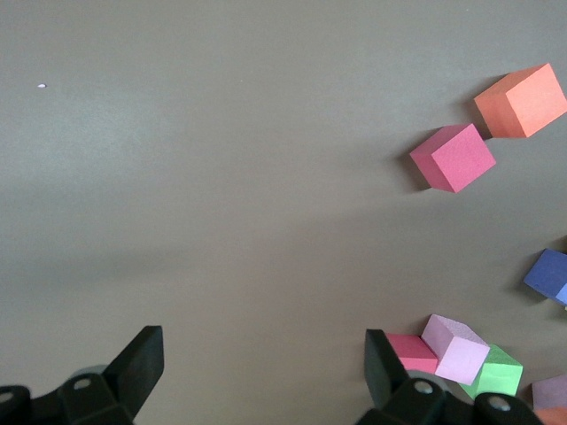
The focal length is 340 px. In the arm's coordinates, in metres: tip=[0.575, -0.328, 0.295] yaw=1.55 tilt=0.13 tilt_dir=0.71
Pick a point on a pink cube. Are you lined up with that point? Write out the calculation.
Pink cube: at (455, 155)
Spot straight below the gripper: (259, 222)
Offset right in the picture ≈ 0.234 m
Offset up in the picture ≈ 0.084 m
Picture right, in the arm's axes = (cos(yaw), sin(yaw)) = (cos(1.55), sin(1.55)) = (0.021, 1.000)
Picture up, in the arm's axes = (-sin(yaw), cos(yaw)) = (-1.000, 0.021)
Move = offset right · picture right + offset up · picture up = 0.234 · (0.021, 1.000) + 0.084 · (-1.000, 0.021) = (-0.079, 0.236) m
Goal = tip + move = (0.575, -0.328) + (-0.079, 0.236) = (0.496, -0.092) m
Distance to move = √((-0.079)² + 0.236²) = 0.249 m
Lined up (within 0.02 m)? 0.249 ≥ 0.02, so no
